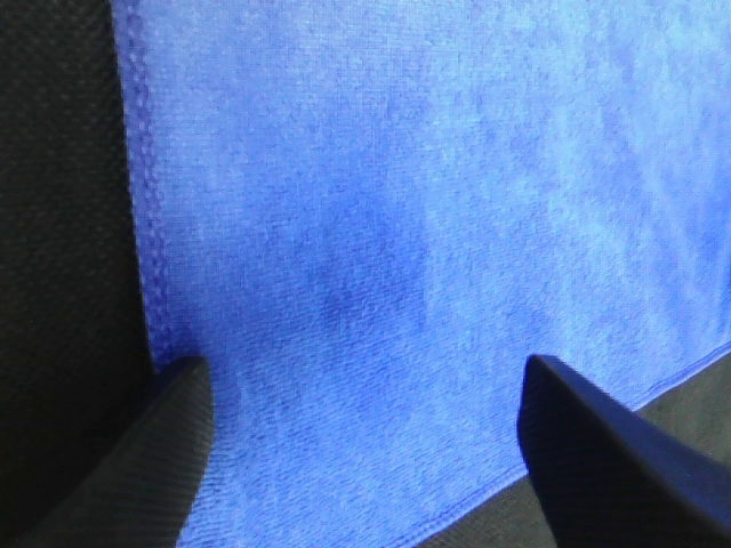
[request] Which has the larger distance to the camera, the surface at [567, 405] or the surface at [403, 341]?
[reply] The surface at [403, 341]
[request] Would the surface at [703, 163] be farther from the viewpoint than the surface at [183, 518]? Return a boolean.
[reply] True
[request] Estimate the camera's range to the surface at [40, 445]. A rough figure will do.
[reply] 10 centimetres
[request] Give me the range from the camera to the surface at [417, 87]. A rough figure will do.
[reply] 15 centimetres
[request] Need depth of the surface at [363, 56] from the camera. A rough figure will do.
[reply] 14 centimetres
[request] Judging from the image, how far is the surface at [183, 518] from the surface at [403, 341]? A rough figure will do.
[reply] 7 centimetres
